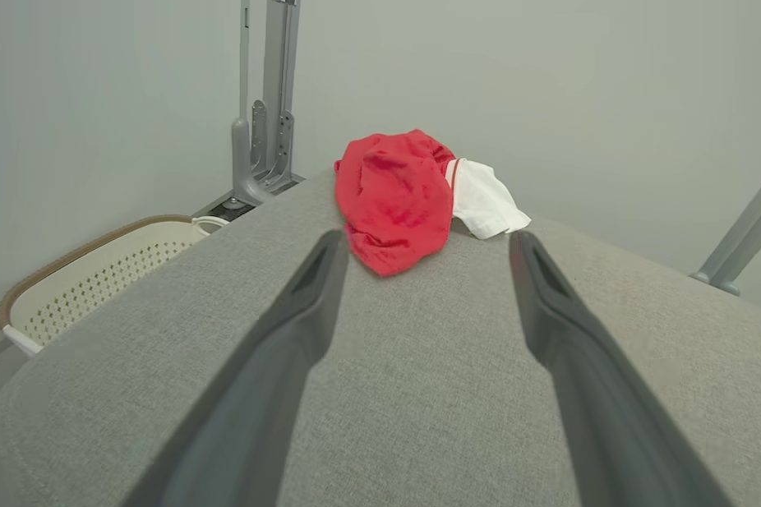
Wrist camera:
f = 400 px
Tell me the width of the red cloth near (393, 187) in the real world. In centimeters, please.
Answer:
11.3
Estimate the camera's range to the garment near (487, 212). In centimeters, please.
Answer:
42.6
